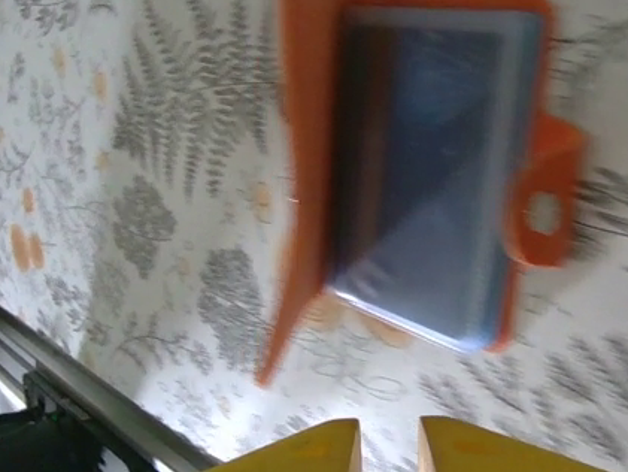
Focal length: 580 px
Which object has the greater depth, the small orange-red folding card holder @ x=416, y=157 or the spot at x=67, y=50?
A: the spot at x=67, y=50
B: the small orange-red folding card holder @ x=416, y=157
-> A
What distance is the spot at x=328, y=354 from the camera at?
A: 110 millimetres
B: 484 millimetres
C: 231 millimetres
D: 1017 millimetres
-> C
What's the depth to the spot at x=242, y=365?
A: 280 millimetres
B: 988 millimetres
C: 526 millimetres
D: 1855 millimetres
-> A
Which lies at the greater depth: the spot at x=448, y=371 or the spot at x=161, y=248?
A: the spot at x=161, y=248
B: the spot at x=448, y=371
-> A
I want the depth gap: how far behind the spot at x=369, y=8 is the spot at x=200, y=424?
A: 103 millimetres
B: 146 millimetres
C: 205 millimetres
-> B
